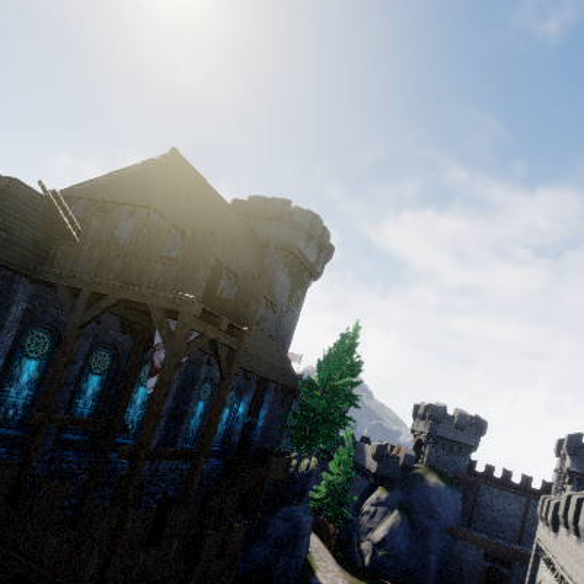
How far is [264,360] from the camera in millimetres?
32597

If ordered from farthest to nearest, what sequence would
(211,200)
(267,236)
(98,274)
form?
(267,236)
(211,200)
(98,274)

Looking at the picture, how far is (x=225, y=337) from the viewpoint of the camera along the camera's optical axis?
14835mm

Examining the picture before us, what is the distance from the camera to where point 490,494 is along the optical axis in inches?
1882

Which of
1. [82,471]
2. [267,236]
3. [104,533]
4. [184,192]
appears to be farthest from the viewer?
[267,236]

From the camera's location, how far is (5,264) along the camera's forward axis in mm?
15262

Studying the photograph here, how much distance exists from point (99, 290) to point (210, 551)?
9.84m

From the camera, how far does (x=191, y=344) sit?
1349 centimetres

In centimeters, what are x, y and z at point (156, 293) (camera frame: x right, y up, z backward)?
(-385, -12, -1374)

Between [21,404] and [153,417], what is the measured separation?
7488 millimetres

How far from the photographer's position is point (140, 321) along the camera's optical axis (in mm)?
16898

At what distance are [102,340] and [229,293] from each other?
44.4 feet

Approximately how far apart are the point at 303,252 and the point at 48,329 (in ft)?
82.8

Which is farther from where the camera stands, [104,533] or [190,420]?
[190,420]

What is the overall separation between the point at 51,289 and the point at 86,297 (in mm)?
3473

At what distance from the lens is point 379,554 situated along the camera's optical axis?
133 ft

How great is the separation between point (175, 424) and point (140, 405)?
10.1 feet

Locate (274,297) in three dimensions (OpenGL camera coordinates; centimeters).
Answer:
(-133, -65, -3816)

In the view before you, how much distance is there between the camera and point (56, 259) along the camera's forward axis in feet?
51.9

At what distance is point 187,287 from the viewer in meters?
13.5

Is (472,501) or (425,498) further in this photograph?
(472,501)

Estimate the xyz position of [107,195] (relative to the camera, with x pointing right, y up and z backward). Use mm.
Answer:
(-9784, 4932, -26444)

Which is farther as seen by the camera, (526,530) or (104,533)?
(526,530)
